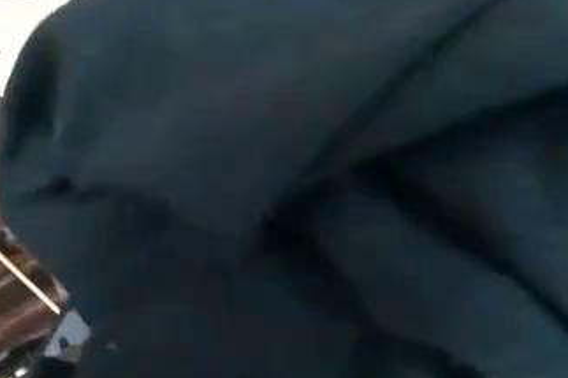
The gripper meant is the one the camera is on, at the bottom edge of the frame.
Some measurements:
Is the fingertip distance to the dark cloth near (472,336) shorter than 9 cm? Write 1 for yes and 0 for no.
1
